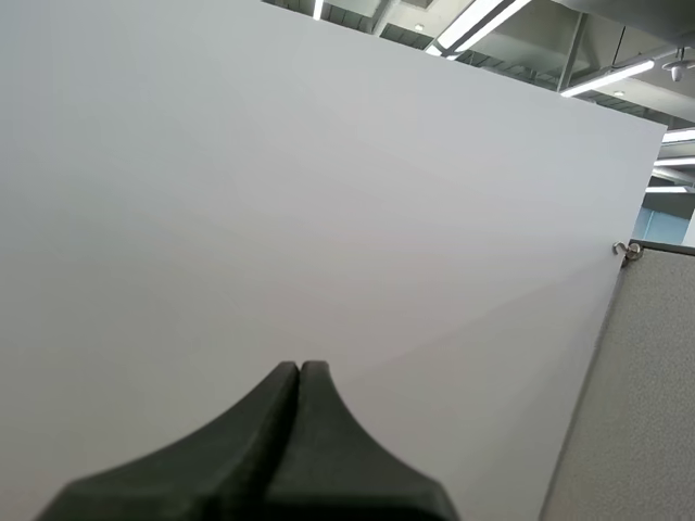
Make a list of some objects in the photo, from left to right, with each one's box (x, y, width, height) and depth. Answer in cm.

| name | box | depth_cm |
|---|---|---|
| gray fabric partition | [543, 247, 152, 273] | 48.3 |
| fluorescent ceiling light | [561, 60, 94, 38] | 302.7 |
| silver metal hook | [612, 242, 31, 18] | 52.9 |

